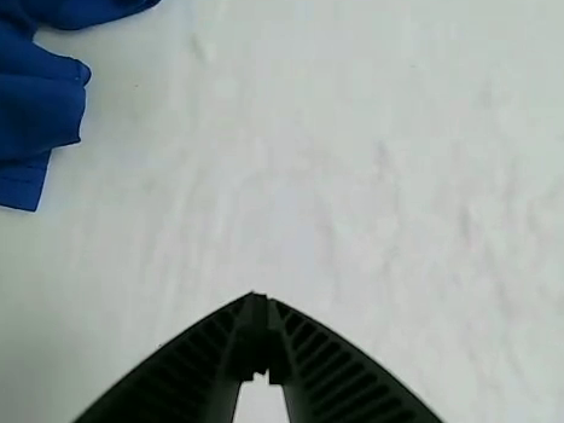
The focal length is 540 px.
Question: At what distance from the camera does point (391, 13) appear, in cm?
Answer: Around 21.4 cm.

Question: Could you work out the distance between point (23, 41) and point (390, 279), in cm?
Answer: roughly 16.3 cm

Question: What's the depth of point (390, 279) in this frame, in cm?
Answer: Its depth is about 22.5 cm.

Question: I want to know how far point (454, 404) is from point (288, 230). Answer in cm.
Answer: Around 10.3 cm.

